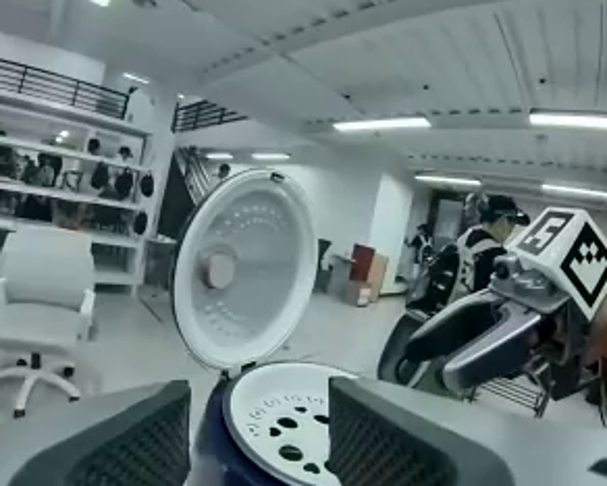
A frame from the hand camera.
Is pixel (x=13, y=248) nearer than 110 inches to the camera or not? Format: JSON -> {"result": true}
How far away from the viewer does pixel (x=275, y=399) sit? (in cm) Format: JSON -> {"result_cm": 39.8}
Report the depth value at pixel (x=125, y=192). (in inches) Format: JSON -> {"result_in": 113.0}
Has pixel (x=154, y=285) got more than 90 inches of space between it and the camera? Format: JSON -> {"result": true}
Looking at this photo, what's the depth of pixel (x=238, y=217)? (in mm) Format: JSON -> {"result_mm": 376}
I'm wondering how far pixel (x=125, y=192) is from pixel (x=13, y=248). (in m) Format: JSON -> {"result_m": 1.646}
